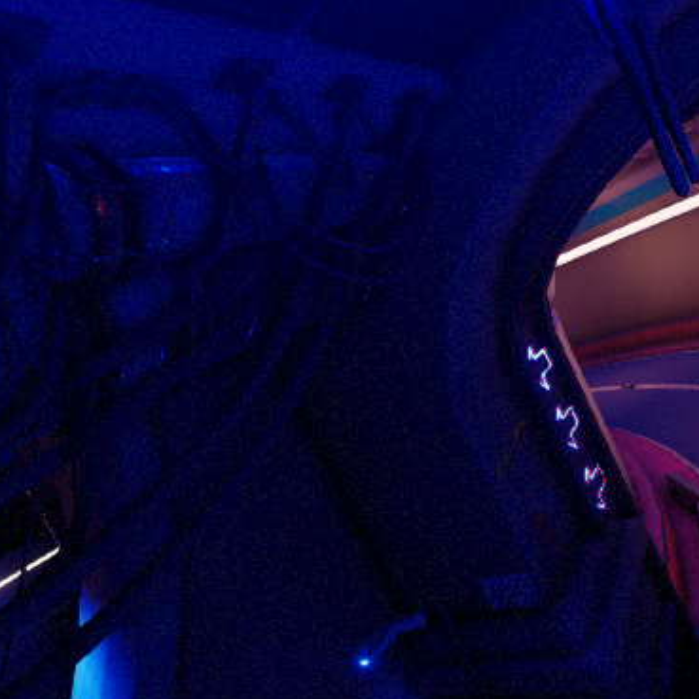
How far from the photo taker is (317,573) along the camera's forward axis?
1000cm

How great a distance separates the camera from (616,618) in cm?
940

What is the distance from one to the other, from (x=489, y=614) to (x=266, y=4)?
372 inches

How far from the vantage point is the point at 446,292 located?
351 inches

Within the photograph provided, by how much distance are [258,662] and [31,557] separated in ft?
24.0

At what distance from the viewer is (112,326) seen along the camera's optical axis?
5389mm

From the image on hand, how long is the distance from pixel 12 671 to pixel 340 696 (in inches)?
330

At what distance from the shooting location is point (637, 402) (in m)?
32.0

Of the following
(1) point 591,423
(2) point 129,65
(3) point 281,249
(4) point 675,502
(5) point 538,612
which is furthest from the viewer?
(4) point 675,502

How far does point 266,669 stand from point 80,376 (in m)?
5.96

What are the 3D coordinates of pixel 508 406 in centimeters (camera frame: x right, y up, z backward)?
(290, -105, -1083)

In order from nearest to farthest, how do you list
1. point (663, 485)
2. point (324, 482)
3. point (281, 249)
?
1. point (281, 249)
2. point (324, 482)
3. point (663, 485)

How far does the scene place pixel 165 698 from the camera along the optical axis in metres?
7.12

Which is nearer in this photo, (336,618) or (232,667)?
(232,667)

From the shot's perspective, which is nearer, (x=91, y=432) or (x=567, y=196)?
(x=91, y=432)

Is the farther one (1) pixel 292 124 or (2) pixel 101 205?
(1) pixel 292 124

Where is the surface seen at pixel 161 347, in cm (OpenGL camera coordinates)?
(-182, 0, -602)

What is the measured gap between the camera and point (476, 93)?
7.95 meters

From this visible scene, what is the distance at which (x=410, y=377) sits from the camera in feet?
31.6

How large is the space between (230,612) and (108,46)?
7.31 m

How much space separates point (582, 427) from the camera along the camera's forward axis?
13.1 meters

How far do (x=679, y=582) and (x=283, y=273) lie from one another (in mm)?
14004

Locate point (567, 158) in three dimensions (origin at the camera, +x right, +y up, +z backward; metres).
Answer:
(3.55, 3.08, -9.95)
